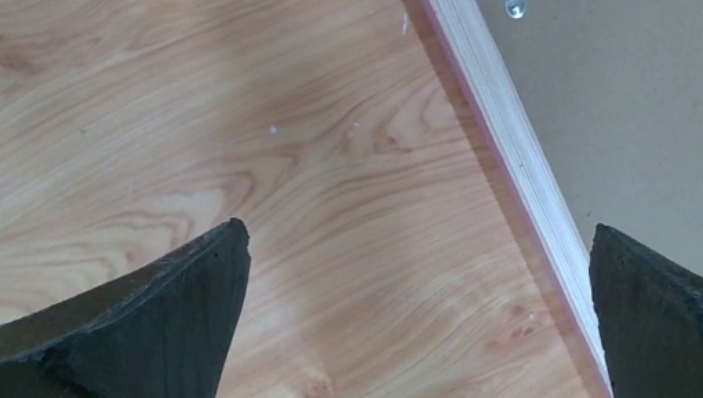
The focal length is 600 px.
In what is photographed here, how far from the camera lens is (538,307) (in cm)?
25.4

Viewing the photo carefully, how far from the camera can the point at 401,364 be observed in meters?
0.26

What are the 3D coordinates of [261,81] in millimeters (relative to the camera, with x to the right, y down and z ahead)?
(-33, -44, 229)

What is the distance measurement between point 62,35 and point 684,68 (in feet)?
0.79

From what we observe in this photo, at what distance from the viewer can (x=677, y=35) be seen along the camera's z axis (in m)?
0.23

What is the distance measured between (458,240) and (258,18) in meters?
0.12

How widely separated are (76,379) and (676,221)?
24.1 cm

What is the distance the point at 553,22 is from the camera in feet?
0.73

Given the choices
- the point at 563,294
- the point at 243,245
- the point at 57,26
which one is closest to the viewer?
the point at 243,245

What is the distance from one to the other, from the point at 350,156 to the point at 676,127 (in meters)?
0.14

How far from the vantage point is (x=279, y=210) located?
241mm

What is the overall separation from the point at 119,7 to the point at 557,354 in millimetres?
226

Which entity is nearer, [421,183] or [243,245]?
[243,245]

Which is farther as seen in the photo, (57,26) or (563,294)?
(563,294)

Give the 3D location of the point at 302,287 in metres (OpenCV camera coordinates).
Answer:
(-0.019, 0.036, 0.249)

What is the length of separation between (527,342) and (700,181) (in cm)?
10.3

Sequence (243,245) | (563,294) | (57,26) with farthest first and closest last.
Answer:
(563,294) > (57,26) > (243,245)

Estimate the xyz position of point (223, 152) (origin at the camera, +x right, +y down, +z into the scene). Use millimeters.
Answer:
(-48, -18, 235)

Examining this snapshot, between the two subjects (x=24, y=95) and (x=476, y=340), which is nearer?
(x=24, y=95)

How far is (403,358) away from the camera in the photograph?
25.8 centimetres

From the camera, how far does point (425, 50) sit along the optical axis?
0.23 m

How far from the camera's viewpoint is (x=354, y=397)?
26.1cm

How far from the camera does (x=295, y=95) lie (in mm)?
230
